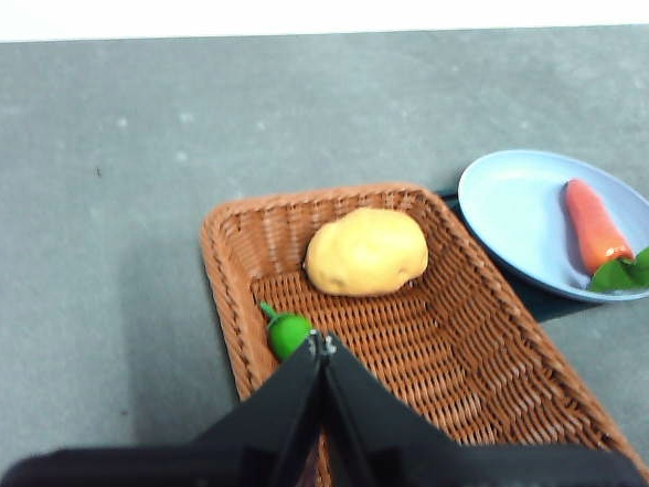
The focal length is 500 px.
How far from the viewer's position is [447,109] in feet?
2.135

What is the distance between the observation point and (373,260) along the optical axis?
35.1 centimetres

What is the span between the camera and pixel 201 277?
1.317 ft

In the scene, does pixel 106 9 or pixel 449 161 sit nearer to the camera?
pixel 449 161

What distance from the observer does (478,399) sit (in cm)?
34.2

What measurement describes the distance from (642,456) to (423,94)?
19.03 inches

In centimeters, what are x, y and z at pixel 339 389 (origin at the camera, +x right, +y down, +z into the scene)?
(0.3, 2.9, 9.8)

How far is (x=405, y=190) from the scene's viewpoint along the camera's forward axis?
1.357 ft

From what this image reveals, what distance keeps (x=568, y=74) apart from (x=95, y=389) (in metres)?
0.777

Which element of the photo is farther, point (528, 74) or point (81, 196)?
point (528, 74)

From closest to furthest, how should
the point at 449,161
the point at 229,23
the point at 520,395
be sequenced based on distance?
1. the point at 520,395
2. the point at 449,161
3. the point at 229,23

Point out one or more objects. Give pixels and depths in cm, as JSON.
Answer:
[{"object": "wicker basket", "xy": [457, 348], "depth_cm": 36.4}, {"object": "small green pepper", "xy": [286, 330], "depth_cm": 32.4}]

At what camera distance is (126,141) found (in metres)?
0.513

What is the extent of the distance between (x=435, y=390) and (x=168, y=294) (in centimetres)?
21.0

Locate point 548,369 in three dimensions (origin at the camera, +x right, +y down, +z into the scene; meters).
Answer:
(0.138, 0.078, 0.311)

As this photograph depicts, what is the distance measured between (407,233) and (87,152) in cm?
32.8

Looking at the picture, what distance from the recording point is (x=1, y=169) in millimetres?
458

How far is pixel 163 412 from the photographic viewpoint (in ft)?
1.050
